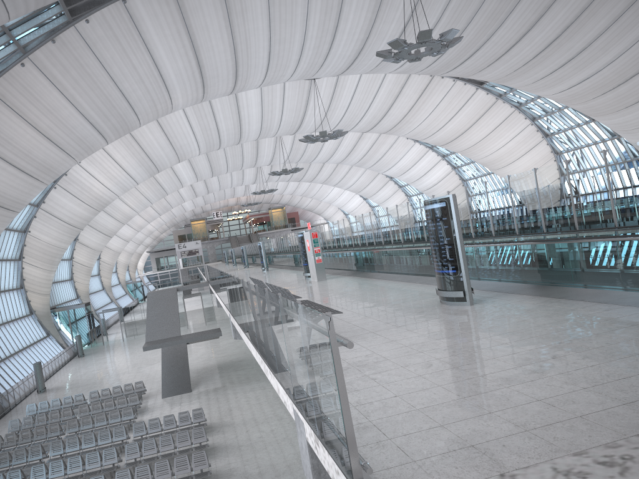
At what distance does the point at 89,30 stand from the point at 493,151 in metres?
41.1

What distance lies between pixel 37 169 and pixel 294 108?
2386 centimetres

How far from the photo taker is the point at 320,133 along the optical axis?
4204cm

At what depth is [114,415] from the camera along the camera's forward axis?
2268 cm

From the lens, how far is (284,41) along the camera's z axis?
1168 inches

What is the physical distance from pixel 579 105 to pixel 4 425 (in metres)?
41.3

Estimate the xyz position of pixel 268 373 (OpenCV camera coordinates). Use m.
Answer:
(-0.69, 1.80, 7.43)

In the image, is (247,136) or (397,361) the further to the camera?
(247,136)

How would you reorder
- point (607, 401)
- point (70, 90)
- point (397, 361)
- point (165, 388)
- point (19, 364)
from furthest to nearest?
1. point (19, 364)
2. point (165, 388)
3. point (70, 90)
4. point (397, 361)
5. point (607, 401)

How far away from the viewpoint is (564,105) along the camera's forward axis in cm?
4647

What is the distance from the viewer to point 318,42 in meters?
30.8

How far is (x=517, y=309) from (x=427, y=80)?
4224cm

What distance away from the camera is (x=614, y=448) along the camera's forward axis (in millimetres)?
3307

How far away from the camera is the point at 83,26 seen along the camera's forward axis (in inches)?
939

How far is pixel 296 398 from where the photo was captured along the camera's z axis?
5.12 m

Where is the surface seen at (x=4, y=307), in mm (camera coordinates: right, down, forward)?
(-22631, 4912, 39781)

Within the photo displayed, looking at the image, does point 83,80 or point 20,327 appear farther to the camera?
point 20,327

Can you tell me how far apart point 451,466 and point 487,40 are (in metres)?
34.0

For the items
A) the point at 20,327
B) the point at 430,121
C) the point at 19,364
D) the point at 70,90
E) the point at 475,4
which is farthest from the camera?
the point at 430,121

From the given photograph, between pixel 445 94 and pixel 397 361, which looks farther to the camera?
pixel 445 94

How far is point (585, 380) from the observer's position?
4.57 meters

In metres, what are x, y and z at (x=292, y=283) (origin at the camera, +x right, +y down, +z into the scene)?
(-1.02, 1.66, 20.85)

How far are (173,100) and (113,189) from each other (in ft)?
59.6
